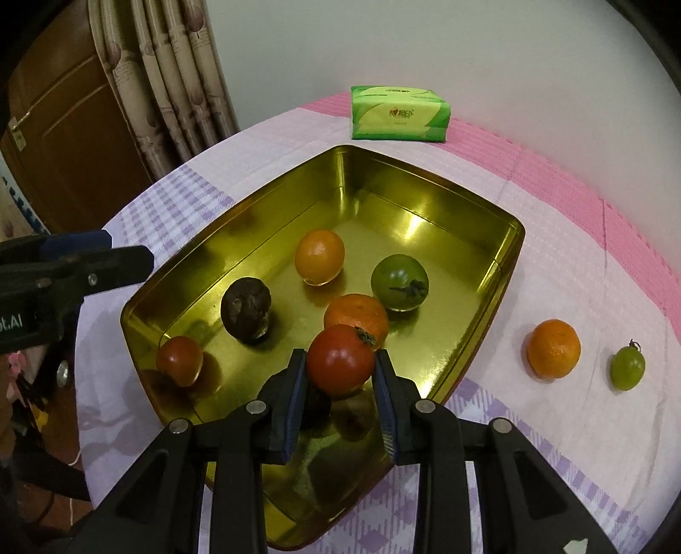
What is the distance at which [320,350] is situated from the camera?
108 millimetres

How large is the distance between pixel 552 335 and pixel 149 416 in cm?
27.7

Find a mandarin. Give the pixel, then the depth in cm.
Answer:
(358, 318), 13.7 cm

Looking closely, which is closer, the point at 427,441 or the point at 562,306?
the point at 427,441

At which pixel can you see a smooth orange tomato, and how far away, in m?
(319,256), 0.166 m

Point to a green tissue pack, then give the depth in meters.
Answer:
(399, 113), 0.276 meters

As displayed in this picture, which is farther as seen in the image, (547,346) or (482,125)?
(482,125)

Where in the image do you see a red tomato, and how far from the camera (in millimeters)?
(341,360), 104 millimeters

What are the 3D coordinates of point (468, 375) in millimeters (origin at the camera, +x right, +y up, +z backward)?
(80, -53, -141)

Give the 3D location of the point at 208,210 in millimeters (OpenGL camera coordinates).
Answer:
(-143, 87, -255)

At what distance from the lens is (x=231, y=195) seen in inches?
10.36

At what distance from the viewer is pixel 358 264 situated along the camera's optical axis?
0.19 meters

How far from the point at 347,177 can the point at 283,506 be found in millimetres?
266

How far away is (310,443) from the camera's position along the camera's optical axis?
0.13 m

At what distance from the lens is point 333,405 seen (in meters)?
0.12

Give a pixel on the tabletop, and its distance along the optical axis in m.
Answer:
(553, 205), 0.226 m

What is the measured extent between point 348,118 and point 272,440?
1.470ft

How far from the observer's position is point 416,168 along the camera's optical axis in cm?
18.6

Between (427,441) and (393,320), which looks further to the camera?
(393,320)

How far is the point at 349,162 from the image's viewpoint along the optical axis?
8.76 inches

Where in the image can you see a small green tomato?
[627,367]

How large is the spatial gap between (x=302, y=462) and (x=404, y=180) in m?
0.22

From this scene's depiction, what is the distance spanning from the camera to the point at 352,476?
0.381ft
